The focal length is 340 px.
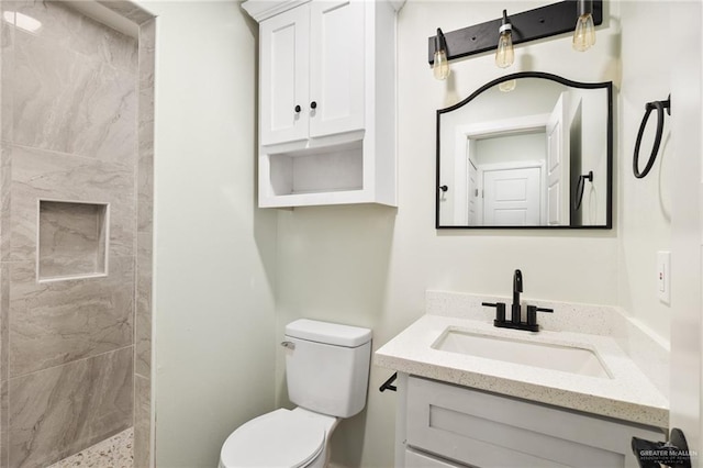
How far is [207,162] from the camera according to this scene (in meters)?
1.51

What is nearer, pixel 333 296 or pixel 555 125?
pixel 555 125

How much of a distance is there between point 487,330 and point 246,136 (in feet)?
4.59

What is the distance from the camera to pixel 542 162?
4.29 ft

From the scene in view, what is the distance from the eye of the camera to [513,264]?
1.36 metres

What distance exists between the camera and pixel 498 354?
48.2 inches

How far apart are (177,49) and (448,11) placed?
1.15 m

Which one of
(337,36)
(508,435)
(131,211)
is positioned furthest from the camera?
(131,211)

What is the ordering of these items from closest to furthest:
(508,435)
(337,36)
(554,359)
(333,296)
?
(508,435), (554,359), (337,36), (333,296)

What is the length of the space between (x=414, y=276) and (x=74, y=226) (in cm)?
191

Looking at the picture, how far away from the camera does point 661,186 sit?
835 mm

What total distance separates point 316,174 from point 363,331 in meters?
0.82

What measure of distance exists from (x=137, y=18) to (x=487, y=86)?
4.52ft

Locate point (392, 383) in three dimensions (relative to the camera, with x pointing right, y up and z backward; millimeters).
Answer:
(188, -685, -1566)

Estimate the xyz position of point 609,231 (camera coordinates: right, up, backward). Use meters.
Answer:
(0.91, 0.01, -1.21)

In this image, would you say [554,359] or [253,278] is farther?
[253,278]

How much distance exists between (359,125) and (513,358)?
1050 millimetres

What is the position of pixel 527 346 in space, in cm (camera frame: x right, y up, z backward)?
(61, -39, -119)

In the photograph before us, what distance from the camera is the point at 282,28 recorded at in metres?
1.59

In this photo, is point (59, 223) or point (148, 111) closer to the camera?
point (148, 111)

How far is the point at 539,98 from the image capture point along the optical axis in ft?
4.31

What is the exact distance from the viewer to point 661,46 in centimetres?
85

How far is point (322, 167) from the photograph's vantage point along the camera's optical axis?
176 centimetres
